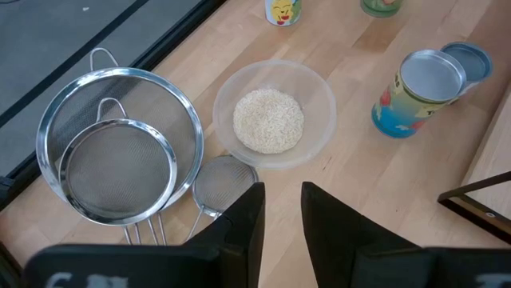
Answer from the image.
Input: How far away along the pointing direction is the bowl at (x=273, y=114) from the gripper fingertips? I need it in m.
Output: The bowl at (x=273, y=114): 0.264 m.
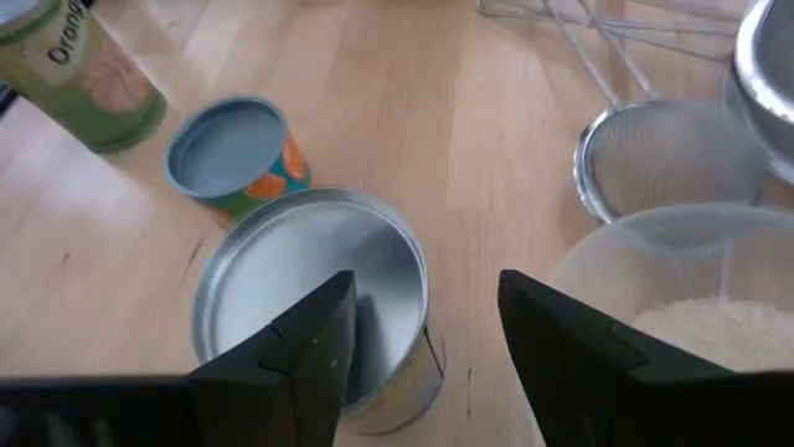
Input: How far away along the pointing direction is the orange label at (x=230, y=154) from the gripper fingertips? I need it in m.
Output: The orange label at (x=230, y=154): 0.103 m.
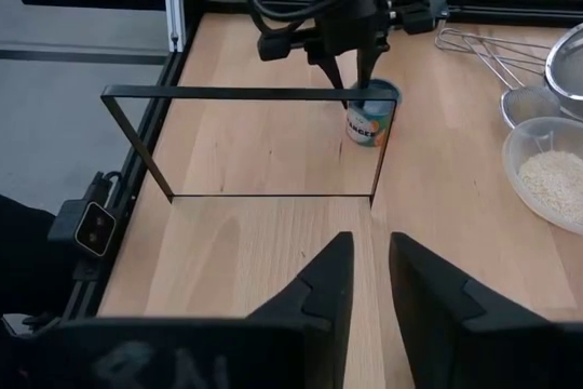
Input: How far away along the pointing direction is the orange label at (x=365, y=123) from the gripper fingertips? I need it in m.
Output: The orange label at (x=365, y=123): 0.328 m.
